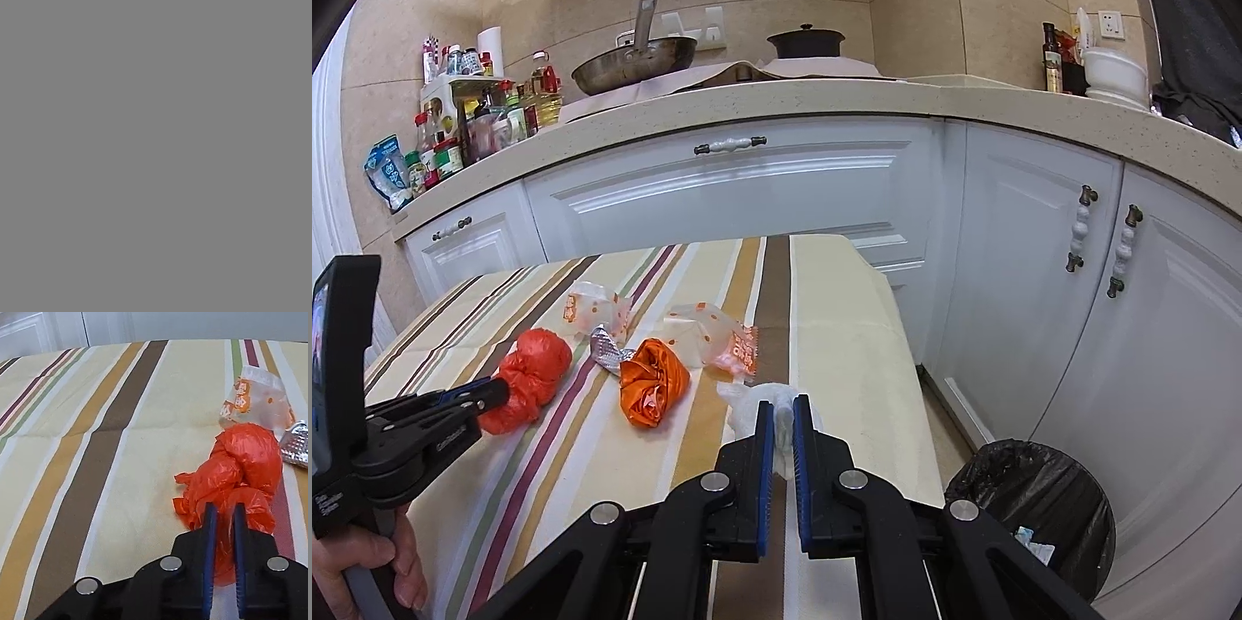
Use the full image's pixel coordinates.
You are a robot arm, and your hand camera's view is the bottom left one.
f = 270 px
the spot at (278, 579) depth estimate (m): 0.07
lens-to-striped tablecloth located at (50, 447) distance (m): 0.24
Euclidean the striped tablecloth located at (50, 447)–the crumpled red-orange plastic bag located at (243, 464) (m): 0.18
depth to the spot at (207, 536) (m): 0.09
